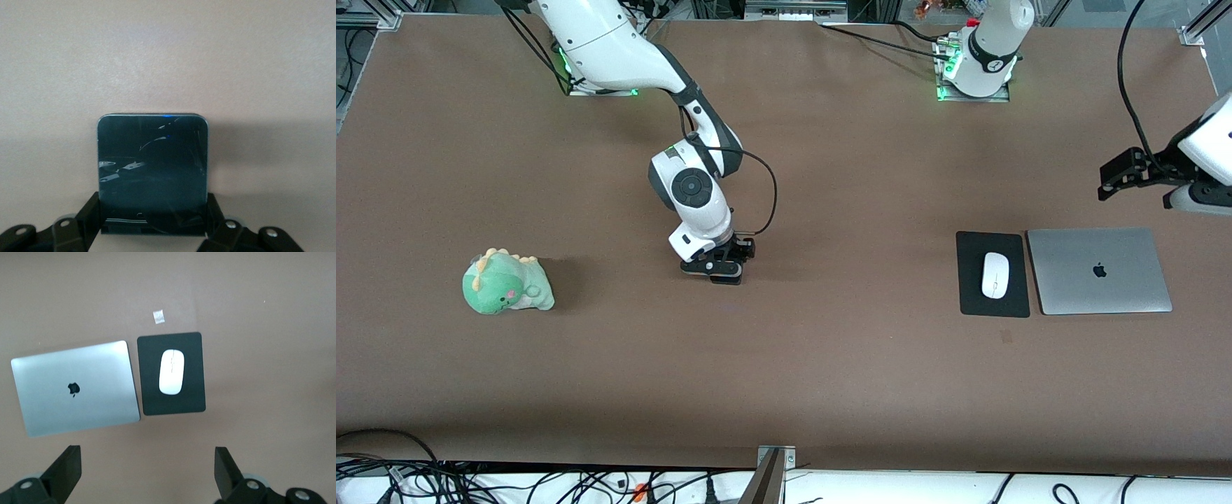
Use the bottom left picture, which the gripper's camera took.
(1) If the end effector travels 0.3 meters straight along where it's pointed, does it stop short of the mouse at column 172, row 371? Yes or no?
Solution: Yes
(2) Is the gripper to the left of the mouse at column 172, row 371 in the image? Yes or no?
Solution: Yes
